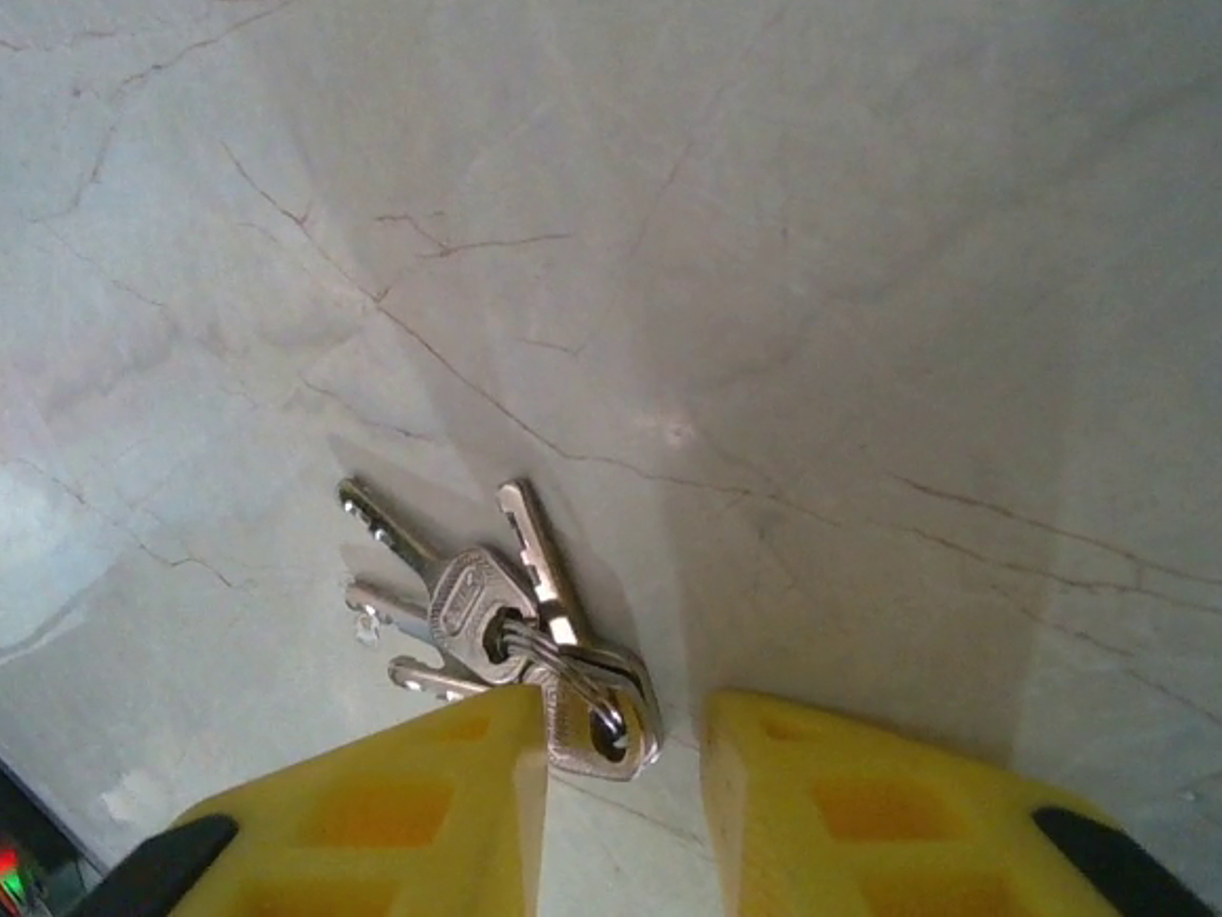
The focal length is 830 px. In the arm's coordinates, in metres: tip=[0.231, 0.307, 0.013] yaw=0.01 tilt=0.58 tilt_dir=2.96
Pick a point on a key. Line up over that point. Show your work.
Key: at (477, 591)
Spot straight below the gripper: (628, 724)
Offset right in the picture ≈ -0.022 m
Offset up in the picture ≈ 0.010 m
Picture right, in the arm's axes = (cos(yaw), sin(yaw)) = (cos(0.01), sin(0.01)) = (1.000, 0.010)
Picture up, in the arm's axes = (-sin(yaw), cos(yaw)) = (-0.010, 1.000)
Move = offset right * picture right + offset up * picture up = -0.022 * (1.000, 0.010) + 0.010 * (-0.010, 1.000) = (-0.022, 0.010) m
New position = tip + move = (0.231, 0.307) + (-0.022, 0.010) = (0.209, 0.317) m
Distance to move = sqrt((-0.022)^2 + 0.010^2) = 0.024 m
Lined up to begin with (within 0.02 m)? 0.024 >= 0.02, so no
